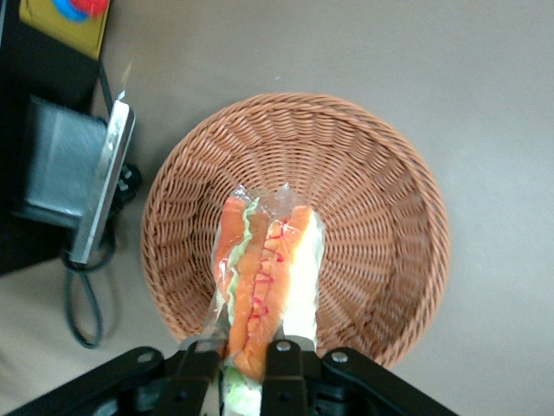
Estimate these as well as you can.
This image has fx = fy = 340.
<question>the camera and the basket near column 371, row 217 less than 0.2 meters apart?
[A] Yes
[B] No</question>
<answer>[B]</answer>
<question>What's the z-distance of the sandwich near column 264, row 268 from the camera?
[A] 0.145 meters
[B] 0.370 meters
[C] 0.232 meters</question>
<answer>[A]</answer>
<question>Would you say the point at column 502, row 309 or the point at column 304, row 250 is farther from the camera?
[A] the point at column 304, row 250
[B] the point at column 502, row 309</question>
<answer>[B]</answer>
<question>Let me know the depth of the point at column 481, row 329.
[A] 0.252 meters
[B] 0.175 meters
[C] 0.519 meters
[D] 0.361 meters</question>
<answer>[D]</answer>
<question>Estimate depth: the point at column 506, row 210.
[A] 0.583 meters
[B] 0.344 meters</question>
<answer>[B]</answer>
